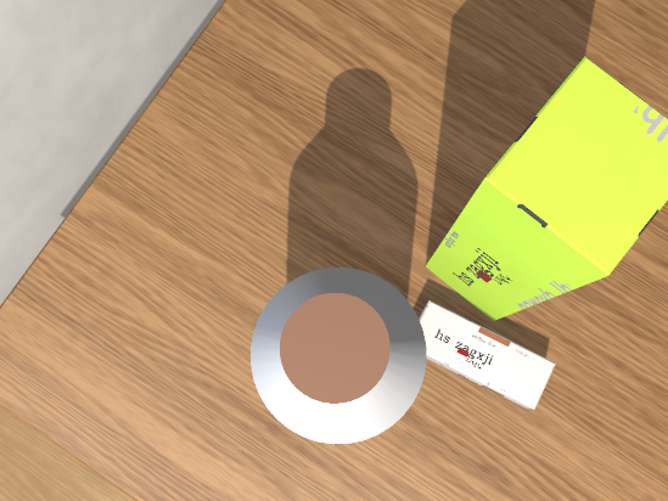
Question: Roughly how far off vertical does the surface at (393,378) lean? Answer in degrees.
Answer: 27

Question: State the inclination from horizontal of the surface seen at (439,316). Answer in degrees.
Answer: 0

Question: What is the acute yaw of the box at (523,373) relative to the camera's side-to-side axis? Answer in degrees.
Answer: 27

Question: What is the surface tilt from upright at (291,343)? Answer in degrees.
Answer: 90

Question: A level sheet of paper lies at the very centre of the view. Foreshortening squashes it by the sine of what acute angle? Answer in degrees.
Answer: 79

